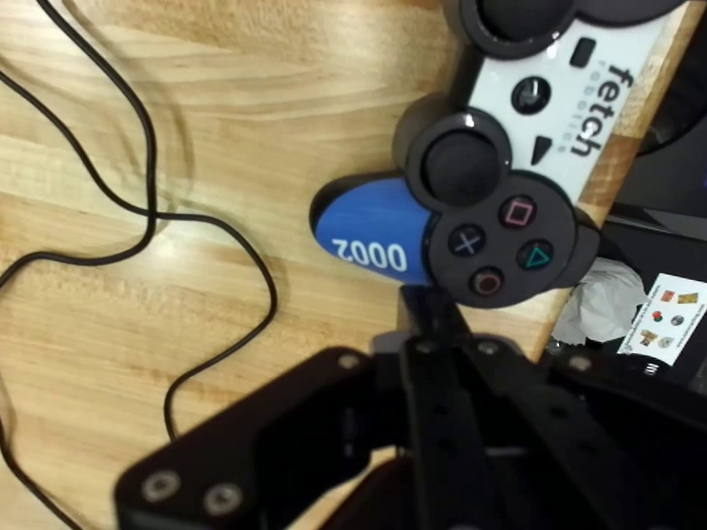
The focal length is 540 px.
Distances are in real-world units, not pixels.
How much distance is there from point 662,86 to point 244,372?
0.678ft

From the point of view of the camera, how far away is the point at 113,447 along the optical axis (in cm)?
29.7

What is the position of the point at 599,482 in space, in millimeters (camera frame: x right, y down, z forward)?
(35, 31, 79)

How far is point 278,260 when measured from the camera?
0.757 ft

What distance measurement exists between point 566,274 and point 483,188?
45mm

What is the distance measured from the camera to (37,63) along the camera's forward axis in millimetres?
205

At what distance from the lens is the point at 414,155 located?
15.5 cm

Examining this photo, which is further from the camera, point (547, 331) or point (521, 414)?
point (547, 331)

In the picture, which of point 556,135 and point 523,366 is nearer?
point 523,366

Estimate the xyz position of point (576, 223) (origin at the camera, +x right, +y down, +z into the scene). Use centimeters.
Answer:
(6.7, -1.3, 16.7)

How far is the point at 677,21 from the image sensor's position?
175 mm

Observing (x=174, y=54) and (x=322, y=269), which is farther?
(x=322, y=269)

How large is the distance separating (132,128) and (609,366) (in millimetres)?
187

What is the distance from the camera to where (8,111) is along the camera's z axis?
215mm

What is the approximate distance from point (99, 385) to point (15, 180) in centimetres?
11.2

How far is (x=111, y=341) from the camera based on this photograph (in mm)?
263

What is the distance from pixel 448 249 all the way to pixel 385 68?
0.232ft

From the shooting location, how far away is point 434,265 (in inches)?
6.78

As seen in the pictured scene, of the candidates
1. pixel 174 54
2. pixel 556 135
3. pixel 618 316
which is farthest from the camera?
pixel 618 316

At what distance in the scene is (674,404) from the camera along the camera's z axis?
0.354 ft

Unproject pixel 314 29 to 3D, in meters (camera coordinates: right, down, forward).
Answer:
(-0.014, -0.082, 0.188)

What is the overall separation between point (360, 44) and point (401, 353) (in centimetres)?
11.7

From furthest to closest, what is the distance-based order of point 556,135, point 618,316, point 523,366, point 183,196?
point 618,316 → point 183,196 → point 556,135 → point 523,366
